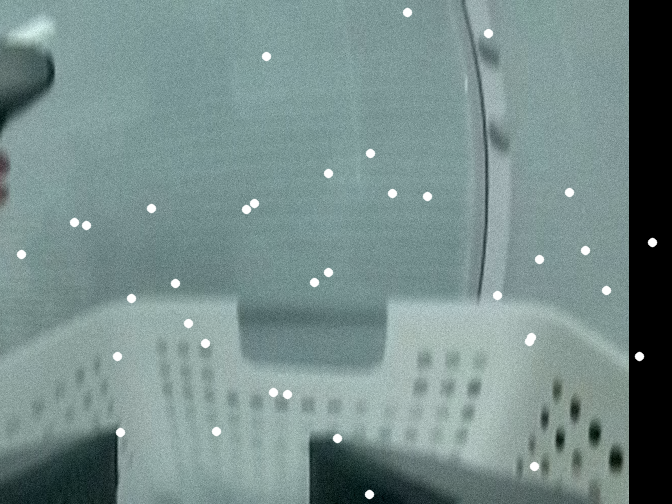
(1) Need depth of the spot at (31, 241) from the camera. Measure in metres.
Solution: 0.343 m
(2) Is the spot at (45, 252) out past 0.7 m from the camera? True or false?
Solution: false
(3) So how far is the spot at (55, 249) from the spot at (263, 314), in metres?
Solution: 0.338 m
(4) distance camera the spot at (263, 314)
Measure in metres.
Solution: 0.405 m
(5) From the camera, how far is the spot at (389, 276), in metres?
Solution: 0.400 m
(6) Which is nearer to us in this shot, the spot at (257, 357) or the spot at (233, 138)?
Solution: the spot at (233, 138)
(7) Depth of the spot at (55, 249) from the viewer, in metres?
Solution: 0.352 m
